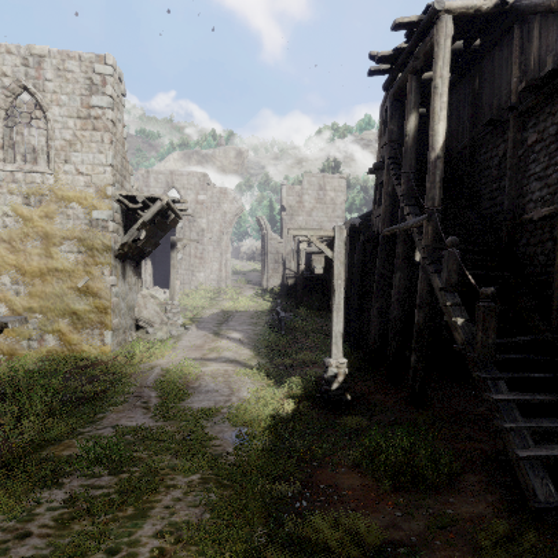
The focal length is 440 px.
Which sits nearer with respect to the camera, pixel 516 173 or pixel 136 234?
pixel 516 173

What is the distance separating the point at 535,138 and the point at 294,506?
9.99 metres

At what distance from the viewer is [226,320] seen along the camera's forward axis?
25.5 meters

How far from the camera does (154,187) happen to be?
41571 millimetres

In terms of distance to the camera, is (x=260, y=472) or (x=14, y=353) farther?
(x=14, y=353)

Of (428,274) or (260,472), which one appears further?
(428,274)

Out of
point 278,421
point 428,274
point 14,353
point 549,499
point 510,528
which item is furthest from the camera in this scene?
point 14,353

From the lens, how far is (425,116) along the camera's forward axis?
721 inches

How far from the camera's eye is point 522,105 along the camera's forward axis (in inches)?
431

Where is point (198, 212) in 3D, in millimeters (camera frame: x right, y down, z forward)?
(-7243, -5990, 41610)

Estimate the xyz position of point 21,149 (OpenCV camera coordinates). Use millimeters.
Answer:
(-12200, -6110, 22550)

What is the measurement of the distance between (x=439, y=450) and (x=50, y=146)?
16.8m

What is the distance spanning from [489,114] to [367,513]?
35.8ft

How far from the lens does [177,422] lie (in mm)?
10051

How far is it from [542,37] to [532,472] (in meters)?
10.1

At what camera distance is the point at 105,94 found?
17.5 meters

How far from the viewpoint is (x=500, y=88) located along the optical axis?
12374 millimetres

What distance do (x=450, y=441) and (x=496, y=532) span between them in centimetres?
350

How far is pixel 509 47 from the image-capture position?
12.1 metres

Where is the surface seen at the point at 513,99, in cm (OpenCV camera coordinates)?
(622, -473, 1145)

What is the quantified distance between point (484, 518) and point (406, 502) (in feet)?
3.74

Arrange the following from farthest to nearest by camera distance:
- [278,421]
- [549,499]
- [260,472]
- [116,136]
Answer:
[116,136] → [278,421] → [260,472] → [549,499]

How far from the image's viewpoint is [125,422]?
1001cm
